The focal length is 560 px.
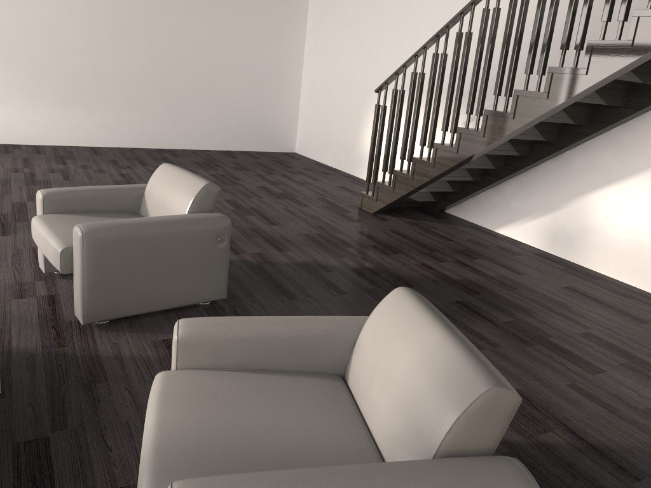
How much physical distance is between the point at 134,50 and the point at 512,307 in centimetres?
670

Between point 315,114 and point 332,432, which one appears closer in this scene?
point 332,432

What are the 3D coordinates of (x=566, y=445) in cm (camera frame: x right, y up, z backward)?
(100, -93, -234)

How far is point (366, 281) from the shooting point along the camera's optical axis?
3967 mm

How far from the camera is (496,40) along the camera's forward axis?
5.68m

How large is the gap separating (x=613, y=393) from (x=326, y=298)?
5.48 ft

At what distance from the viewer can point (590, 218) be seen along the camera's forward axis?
15.8 ft

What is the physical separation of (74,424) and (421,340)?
1.41m

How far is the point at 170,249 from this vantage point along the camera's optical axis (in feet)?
9.91

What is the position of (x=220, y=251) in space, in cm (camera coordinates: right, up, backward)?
(-60, -17, -323)

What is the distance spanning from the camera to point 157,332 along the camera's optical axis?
115 inches

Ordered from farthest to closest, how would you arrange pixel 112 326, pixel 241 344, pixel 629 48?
pixel 629 48 → pixel 112 326 → pixel 241 344

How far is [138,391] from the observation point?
2.39 meters

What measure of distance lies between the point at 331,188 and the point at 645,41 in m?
4.21

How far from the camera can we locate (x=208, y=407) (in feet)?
5.34

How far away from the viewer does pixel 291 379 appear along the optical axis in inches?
73.2

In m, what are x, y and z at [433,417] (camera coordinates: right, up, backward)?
(0.27, -0.49, -1.40)

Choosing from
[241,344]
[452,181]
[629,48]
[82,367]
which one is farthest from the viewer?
[452,181]

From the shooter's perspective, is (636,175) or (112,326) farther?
(636,175)

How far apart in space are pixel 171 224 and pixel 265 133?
6.64 meters

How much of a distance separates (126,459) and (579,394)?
2.09 metres

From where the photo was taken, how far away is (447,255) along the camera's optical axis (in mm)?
4779

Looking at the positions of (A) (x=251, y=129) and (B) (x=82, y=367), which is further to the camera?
(A) (x=251, y=129)
